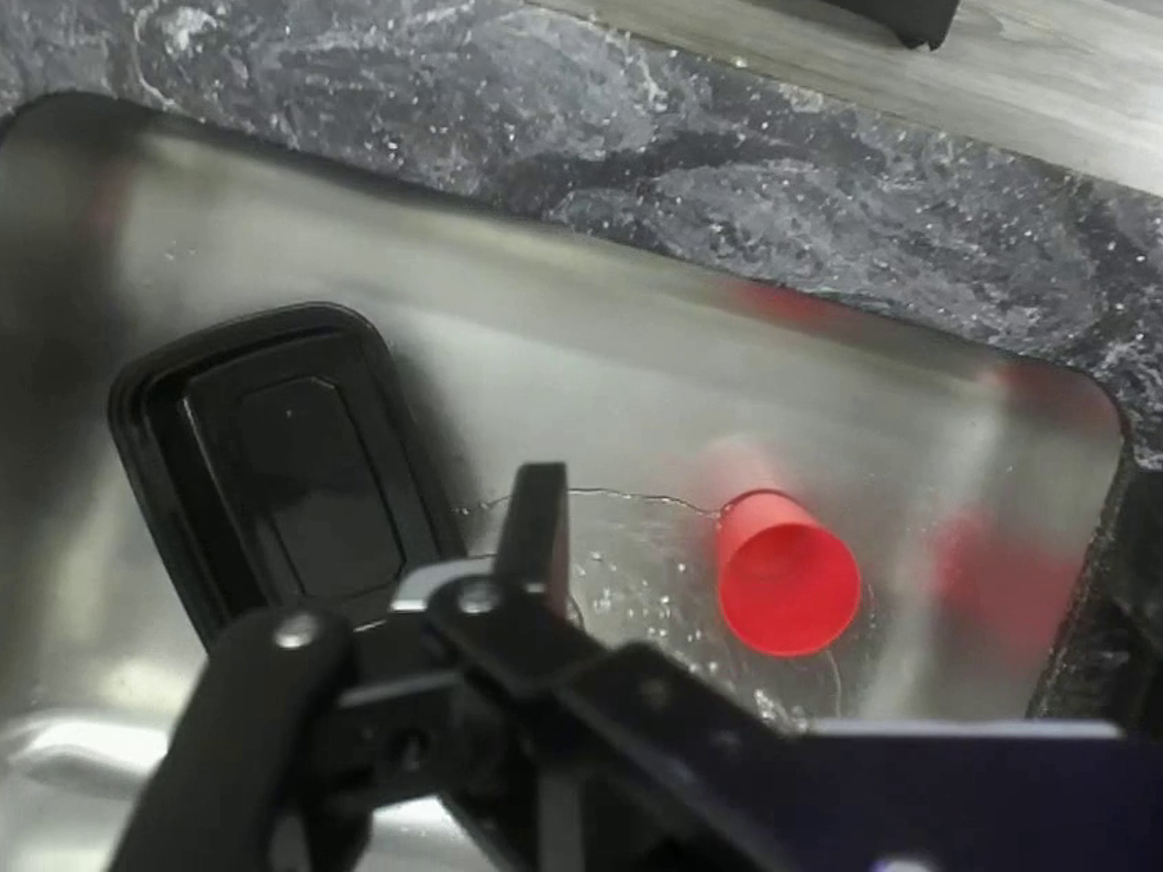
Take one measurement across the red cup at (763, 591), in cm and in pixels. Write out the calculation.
Real size ≈ 7.7 cm
Edge pixels: (730, 631), (821, 525)
Size in the image = √((821 - 730)² + (631 - 525)²) = 140 px
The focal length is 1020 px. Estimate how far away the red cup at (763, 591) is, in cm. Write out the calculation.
Distance from the camera = focal length × real size / size in the image = 1020 × 7.7 / 140 = 56.1 cm
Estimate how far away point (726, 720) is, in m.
0.09
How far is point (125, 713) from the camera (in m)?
0.60
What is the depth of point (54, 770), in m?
0.58
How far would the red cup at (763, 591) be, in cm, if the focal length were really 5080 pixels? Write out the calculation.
Distance from the camera = focal length × real size / size in the image = 5080 × 7.7 / 140 = 279.4 cm
